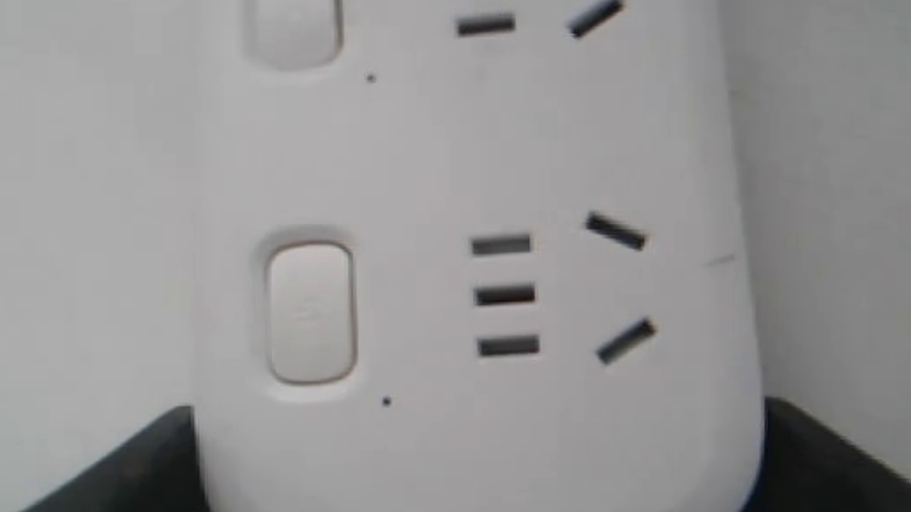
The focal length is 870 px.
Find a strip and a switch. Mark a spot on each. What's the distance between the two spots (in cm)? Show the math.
Strip: at (475, 115), depth ~ 10.6 cm
Switch: at (309, 309), depth ~ 10.5 cm
Difference in the image plane ~ 3.1 cm
Depth difference = 10.6 - 10.5 = 0.1 cm
Straight-line distance = sqrt(difference in the image plane**2 + depth difference**2) = sqrt(3.1**2 + 0.1**2) = 3.1 cm
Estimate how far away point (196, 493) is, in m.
0.109
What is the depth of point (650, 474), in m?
0.098
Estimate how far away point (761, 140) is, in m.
0.137
